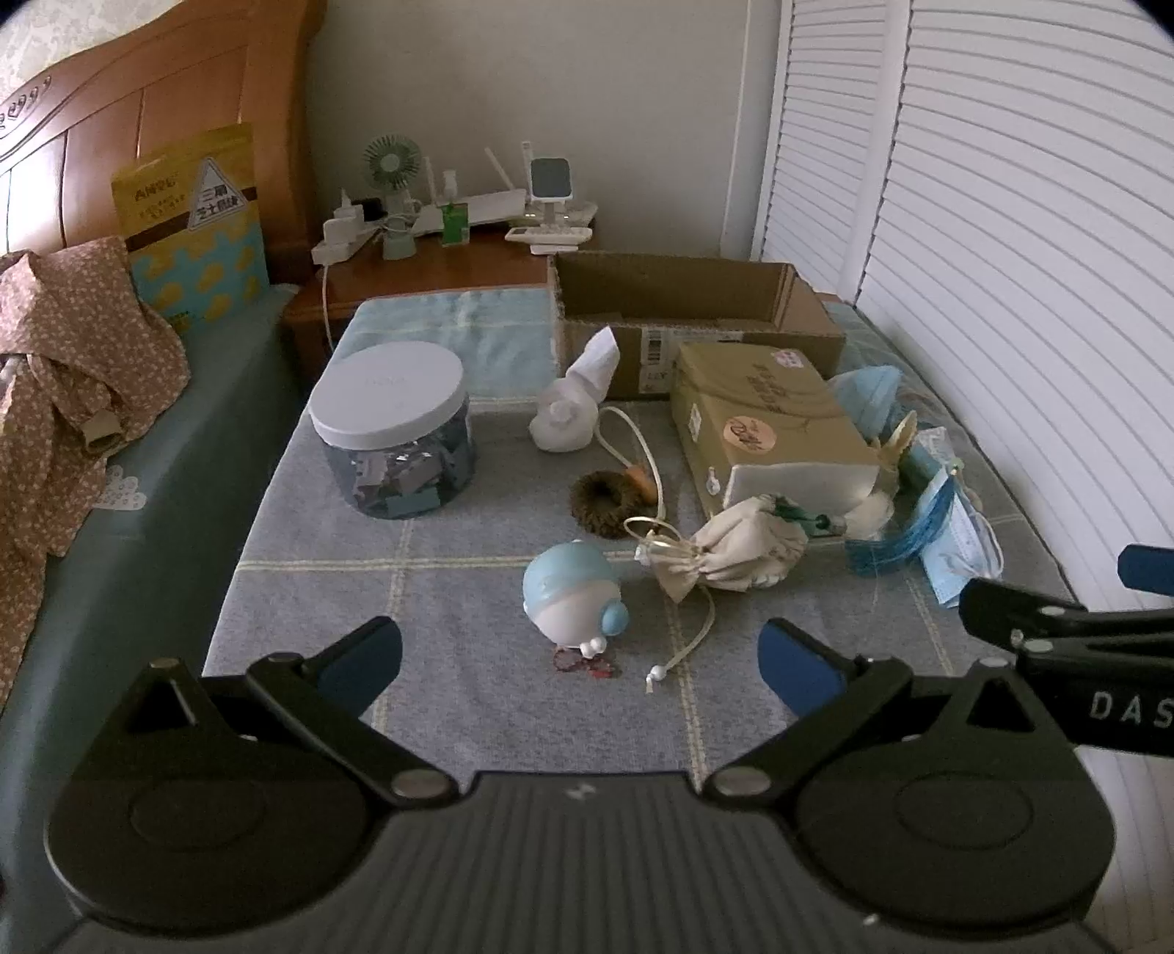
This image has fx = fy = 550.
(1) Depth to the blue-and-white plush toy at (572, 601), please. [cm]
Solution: 24.1
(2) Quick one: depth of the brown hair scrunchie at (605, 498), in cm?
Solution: 33.5
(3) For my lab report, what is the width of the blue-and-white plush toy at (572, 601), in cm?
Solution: 5.1
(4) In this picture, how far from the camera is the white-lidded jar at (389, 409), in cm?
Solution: 29.1
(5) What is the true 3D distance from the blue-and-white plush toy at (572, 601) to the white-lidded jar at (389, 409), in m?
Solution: 0.149
